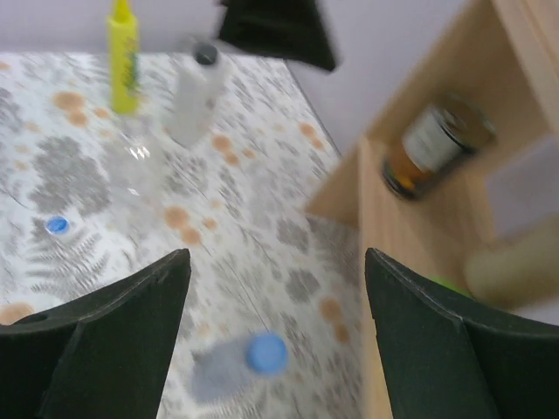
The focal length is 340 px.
### If the photo were a map with north at the top, would the small round blue plastic cap @ 266,353 be south of the blue bottle cap @ 57,226?
yes

### Is nudging the blue bottle cap @ 57,226 to the right in the camera frame the way to close the gap between it and the gripper?
yes

### If a function returns true when its first argument is farther from the camera, does `check(the small round blue plastic cap @ 266,353, the blue bottle cap @ 57,226)` return true?
no

